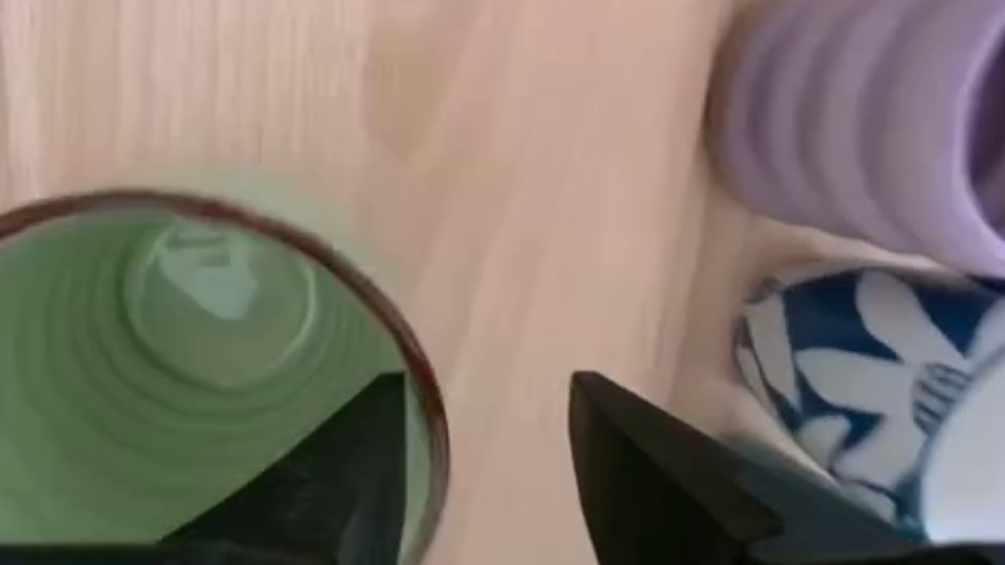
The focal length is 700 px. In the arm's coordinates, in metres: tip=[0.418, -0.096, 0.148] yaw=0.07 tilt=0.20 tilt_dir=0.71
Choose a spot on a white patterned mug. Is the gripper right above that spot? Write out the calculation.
White patterned mug: pixel (931, 374)
Going straight down, the gripper lands at: (402, 249)
Gap right in the picture ≈ 0.146 m
Gap up in the picture ≈ -0.029 m
Picture right, in the arm's axes = (cos(yaw), sin(yaw)) = (cos(0.07), sin(0.07)) = (0.998, 0.070)
Picture up, in the arm's axes = (-sin(yaw), cos(yaw)) = (-0.070, 0.998)
Move = gap right × picture right + gap up × picture up = 0.146 × (0.998, 0.070) + (-0.029) × (-0.070, 0.998) = (0.148, -0.019) m
Target = tip + move = (0.418, -0.096) + (0.148, -0.019) = (0.566, -0.115) m
Length of the move = √(0.148² + (-0.019)²) = 0.149 m
Lined up (within 0.02 m)? 0.149 ≥ 0.02, so no
